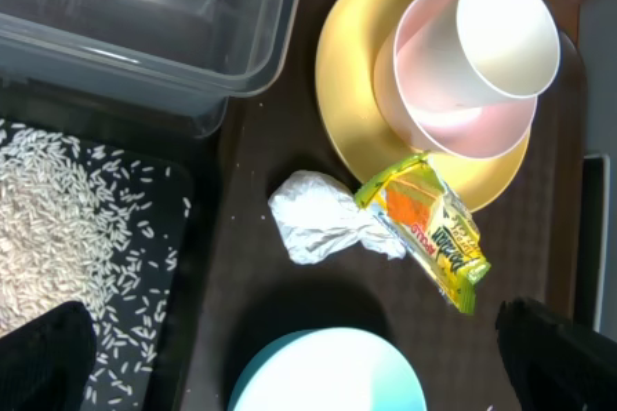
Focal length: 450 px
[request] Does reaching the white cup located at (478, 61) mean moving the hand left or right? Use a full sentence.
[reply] With the gripper as reference, the white cup located at (478, 61) sits to the right.
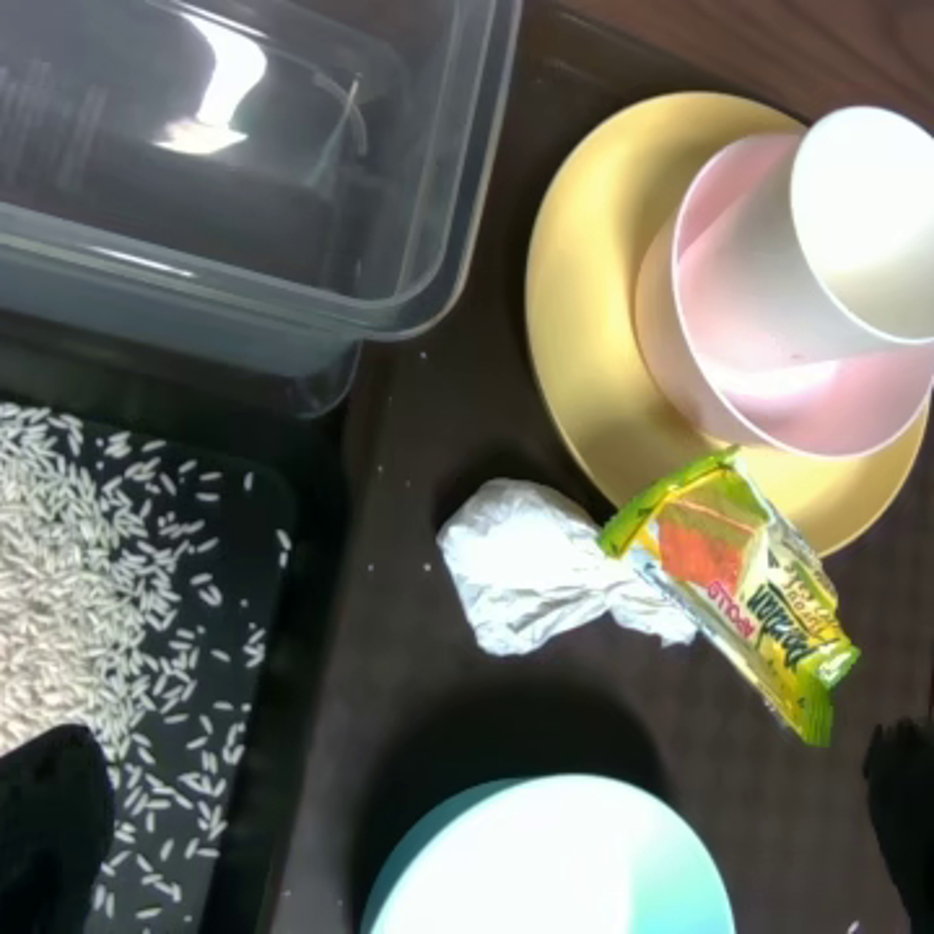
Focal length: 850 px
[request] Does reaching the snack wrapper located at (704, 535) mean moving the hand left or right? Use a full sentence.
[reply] With the gripper as reference, the snack wrapper located at (704, 535) sits to the right.
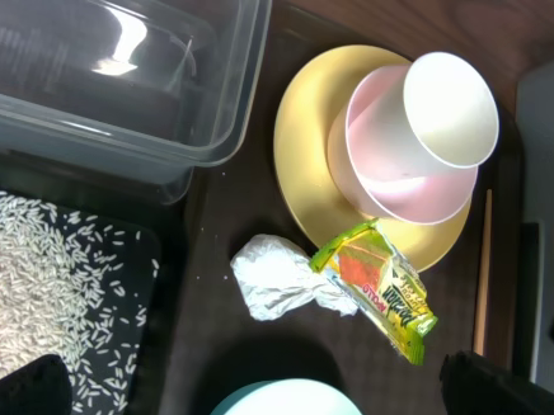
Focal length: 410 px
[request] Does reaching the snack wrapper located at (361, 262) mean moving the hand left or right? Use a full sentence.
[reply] With the gripper as reference, the snack wrapper located at (361, 262) sits to the right.
